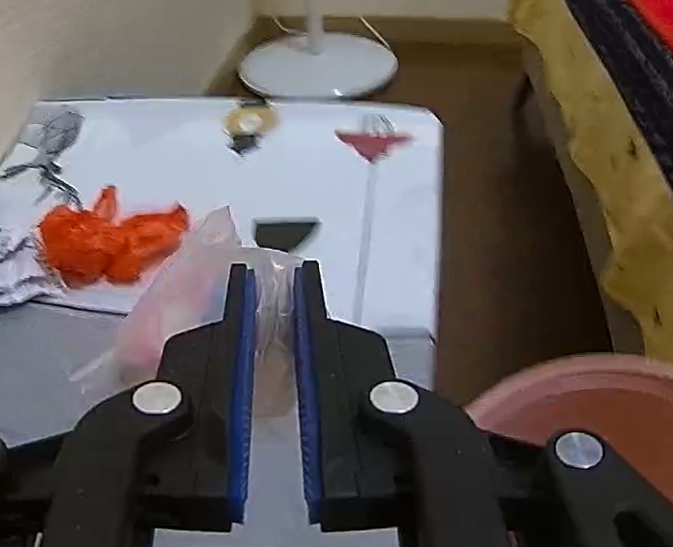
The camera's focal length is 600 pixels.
Along the viewing direction, how far away is point (x=320, y=54) (centimetres)? Roughly is fine. Just the number. 142
What is the distance between the camera and point (x=288, y=445) (centimetres)? Roughly is fine. Just the number. 35
Identify the one closer to the camera: point (x=632, y=185) or point (x=449, y=189). point (x=632, y=185)
Of point (x=110, y=194) and point (x=52, y=150), which is a longer way from the camera? point (x=52, y=150)
Could you work out the distance between point (x=320, y=54) and point (x=110, y=194) (centimetres)? Roughly is fine. Just the number. 103
camera to point (x=152, y=237) distance pls
Use centimetres. Roughly is fine. Just the number. 46
